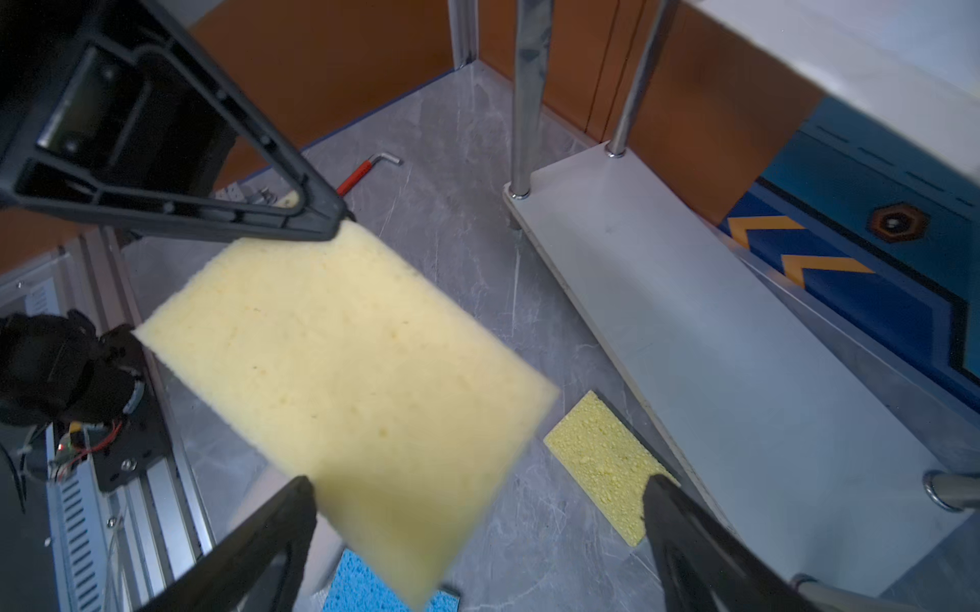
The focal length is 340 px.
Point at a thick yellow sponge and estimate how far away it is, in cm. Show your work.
Pixel: (590, 440)
Edges: (586, 493), (640, 443)
Apparent span = sqrt((640 - 586)^2 + (493 - 443)^2) = 74 px
Real span ≈ 7.8 cm
Distance from the camera = focal length * real span / apparent span = 340 * 7.8 / 74 = 35.8 cm
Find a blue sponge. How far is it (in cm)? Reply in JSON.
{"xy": [359, 591], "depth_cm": 32.2}
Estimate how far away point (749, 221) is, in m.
0.509
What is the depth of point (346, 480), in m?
0.107
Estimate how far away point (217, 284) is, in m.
0.121
